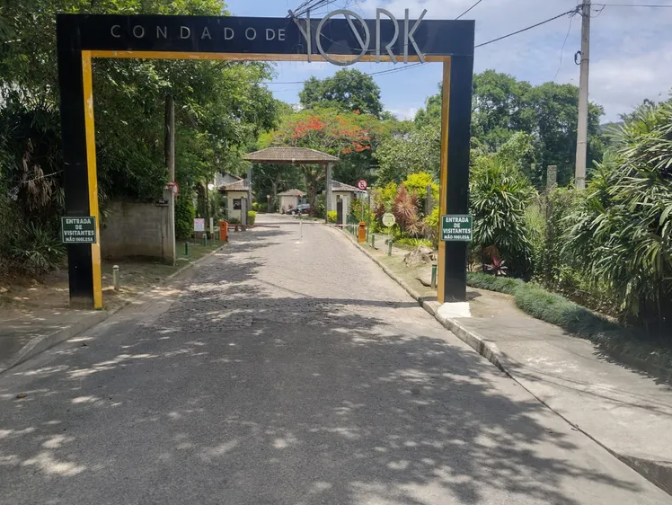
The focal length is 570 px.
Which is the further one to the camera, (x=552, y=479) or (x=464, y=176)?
(x=464, y=176)

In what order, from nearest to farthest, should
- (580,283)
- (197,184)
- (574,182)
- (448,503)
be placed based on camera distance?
(448,503) < (580,283) < (574,182) < (197,184)

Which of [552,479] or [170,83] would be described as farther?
[170,83]

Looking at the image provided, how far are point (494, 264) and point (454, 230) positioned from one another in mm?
3318

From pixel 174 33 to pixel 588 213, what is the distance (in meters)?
7.23

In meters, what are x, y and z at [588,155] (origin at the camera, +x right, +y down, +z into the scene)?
(18.78, -7.25, 42.59)

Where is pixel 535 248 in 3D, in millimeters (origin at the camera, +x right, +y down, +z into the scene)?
(4524, -92, 12941)

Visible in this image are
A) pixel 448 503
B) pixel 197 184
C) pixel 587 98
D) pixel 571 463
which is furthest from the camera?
pixel 197 184

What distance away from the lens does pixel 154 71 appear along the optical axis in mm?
13297

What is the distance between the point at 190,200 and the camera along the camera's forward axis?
76.3 feet

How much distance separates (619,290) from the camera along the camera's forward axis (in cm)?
712

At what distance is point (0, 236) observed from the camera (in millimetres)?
11232

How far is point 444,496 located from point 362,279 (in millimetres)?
11326

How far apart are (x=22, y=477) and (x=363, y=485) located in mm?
2348

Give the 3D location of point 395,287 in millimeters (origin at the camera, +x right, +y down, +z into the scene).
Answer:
(1468, 852, 13975)

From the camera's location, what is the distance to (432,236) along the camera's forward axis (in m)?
19.4

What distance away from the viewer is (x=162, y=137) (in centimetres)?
1890

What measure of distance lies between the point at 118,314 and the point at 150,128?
26.3ft

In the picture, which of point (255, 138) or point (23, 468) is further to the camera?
point (255, 138)

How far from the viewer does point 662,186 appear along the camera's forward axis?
6.31 metres

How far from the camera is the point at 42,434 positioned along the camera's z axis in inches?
180

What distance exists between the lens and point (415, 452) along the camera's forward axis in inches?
172

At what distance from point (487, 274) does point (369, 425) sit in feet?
29.2
